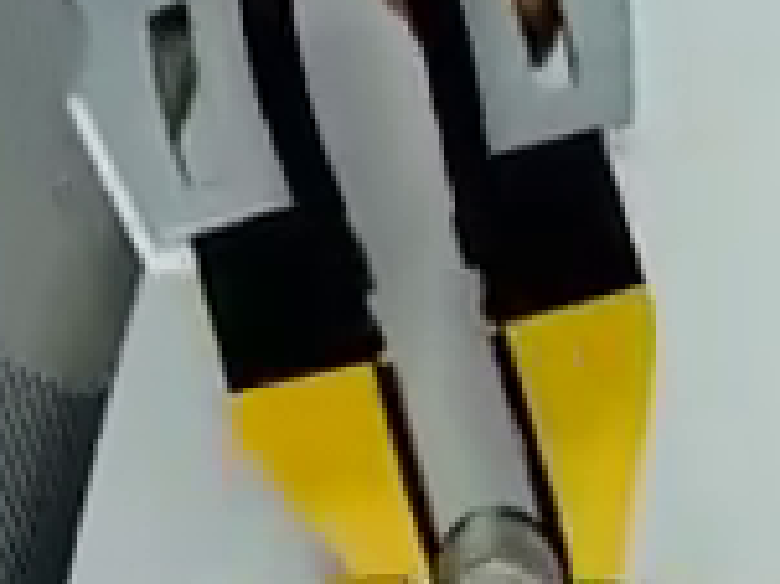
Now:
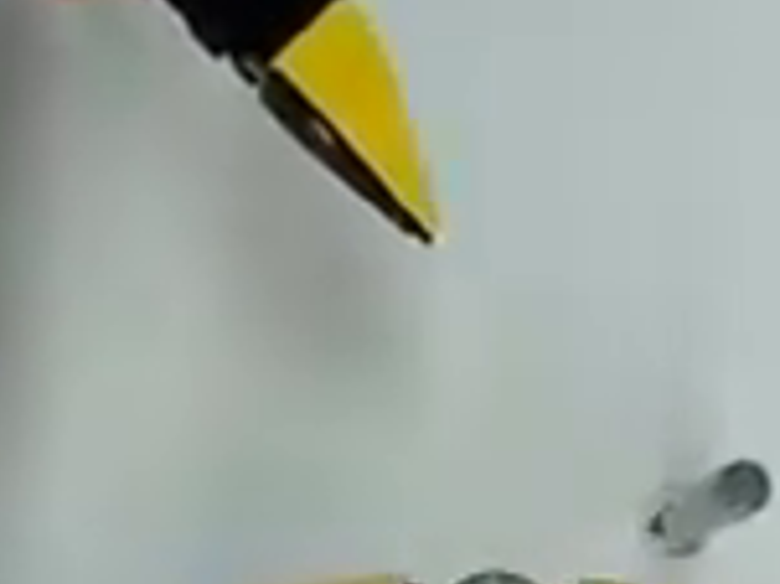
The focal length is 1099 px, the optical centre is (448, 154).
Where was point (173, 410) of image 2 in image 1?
hidden
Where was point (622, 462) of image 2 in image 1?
out of view
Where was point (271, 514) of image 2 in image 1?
[718, 503]
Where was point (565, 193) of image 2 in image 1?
out of view
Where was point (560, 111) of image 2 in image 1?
out of view
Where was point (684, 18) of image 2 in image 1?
out of view
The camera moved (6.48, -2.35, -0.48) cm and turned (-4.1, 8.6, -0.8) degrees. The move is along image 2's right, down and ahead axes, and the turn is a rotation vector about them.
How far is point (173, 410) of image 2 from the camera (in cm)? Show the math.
Same point in image 1: hidden, so can't triangulate
Depth: about 25.5 cm
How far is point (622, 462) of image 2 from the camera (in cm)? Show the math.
Same point in image 1: out of view, so can't triangulate
Depth: about 25.4 cm
